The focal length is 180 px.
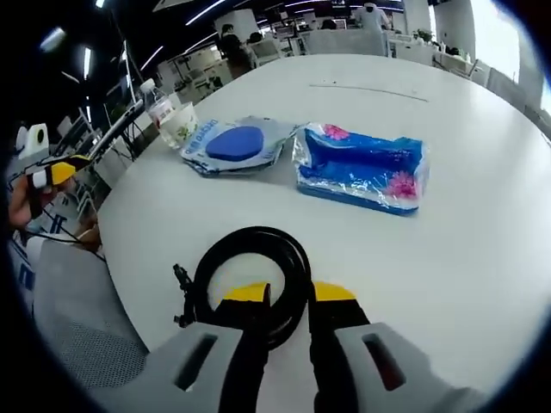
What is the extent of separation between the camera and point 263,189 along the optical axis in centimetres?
20.0

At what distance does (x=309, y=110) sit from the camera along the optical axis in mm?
293

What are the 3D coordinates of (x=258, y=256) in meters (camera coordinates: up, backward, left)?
(-0.048, -0.153, 0.022)

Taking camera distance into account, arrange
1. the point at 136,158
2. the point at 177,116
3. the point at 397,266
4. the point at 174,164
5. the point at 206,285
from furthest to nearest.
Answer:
the point at 136,158 → the point at 174,164 → the point at 177,116 → the point at 206,285 → the point at 397,266

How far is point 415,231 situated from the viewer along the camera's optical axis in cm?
12.7

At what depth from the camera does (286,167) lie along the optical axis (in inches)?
8.41

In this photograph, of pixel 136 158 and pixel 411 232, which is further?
pixel 136 158

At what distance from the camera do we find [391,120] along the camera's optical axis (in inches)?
8.96

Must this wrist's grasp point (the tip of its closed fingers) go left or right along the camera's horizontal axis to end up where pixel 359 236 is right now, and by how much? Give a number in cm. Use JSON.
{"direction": "right", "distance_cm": 5.2}

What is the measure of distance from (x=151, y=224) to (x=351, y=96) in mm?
420

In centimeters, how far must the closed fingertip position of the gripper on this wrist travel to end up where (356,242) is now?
5.5

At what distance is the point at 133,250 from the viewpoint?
0.196 metres

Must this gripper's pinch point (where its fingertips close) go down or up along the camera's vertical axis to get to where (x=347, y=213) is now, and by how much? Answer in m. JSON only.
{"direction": "up", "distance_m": 0.045}

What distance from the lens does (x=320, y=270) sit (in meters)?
0.133

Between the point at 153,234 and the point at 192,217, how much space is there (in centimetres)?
7.5

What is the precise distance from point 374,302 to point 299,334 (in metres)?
0.060

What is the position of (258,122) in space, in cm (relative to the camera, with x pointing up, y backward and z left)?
(13.1, -27.8, 4.1)

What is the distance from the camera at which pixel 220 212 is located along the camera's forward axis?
19.6 centimetres

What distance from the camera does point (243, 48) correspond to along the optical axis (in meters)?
2.417

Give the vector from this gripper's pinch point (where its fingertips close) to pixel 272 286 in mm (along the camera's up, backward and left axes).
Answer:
(-12, -6, 20)

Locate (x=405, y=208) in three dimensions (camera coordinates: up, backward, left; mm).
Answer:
(-6, -140, -111)

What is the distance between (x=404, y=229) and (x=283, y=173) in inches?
5.58

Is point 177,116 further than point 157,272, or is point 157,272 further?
point 177,116

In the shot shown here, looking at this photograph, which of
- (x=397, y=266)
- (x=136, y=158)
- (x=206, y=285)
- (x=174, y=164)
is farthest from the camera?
(x=136, y=158)

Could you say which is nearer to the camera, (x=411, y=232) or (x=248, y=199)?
(x=411, y=232)

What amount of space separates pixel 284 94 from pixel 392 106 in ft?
0.800

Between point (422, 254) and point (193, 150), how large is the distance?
357mm
